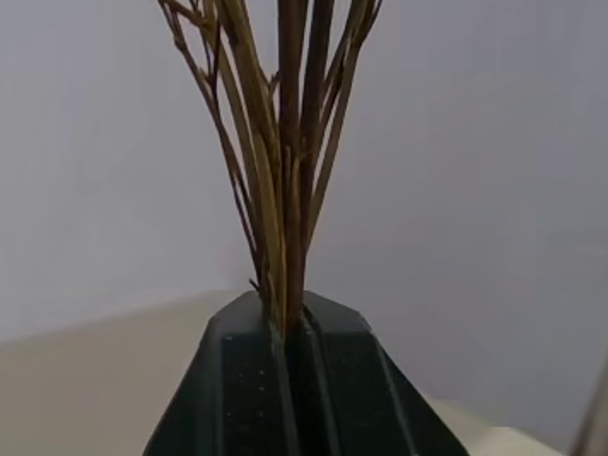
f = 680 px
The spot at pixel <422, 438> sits 68 millimetres from the camera.
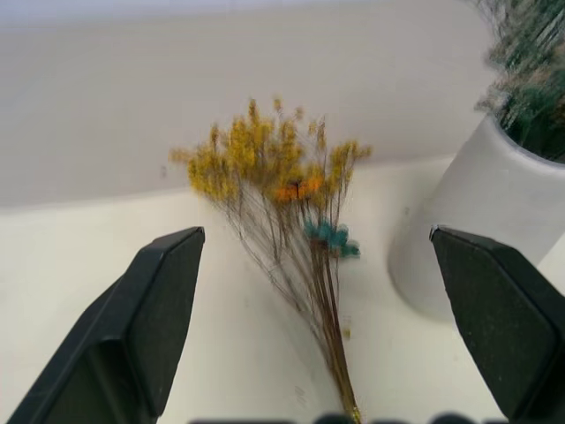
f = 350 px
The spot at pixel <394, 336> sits 234 millimetres from the camera.
